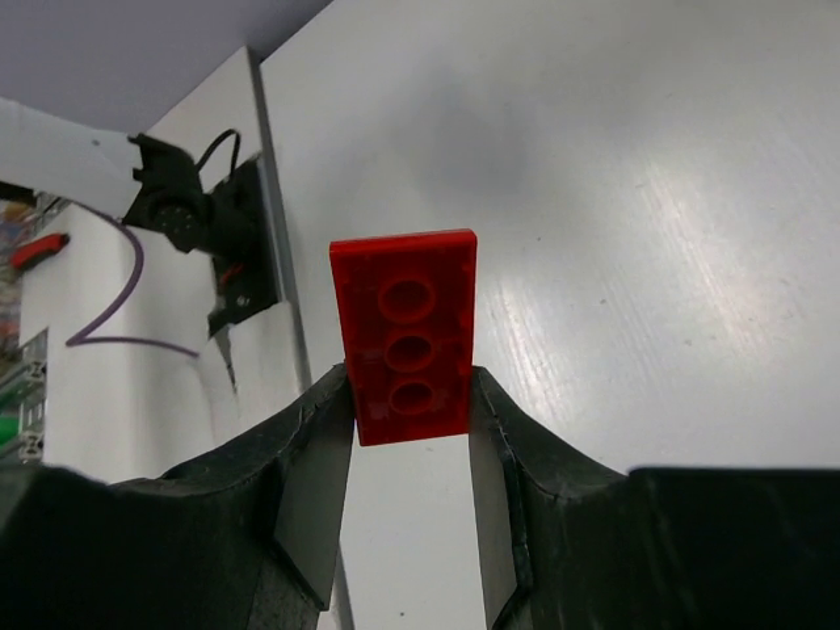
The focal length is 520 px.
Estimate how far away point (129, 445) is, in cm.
64.5
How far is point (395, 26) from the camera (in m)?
0.560
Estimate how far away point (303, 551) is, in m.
0.089
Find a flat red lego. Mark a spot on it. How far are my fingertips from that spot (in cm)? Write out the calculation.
Where the fingertips would meet: pixel (411, 376), depth ≈ 14.9 cm
Flat red lego: pixel (404, 335), depth ≈ 12.2 cm
Forward = object depth − fingertip depth = 12.2 − 14.9 = -2.7 cm
Right of the fingertips ≈ -0.1 cm
Down from the fingertips ≈ -1.3 cm
Straight-line distance = √(forward² + right² + down²) = √((-2.7)² + (-0.1)² + (-1.3)²) = 3.0 cm
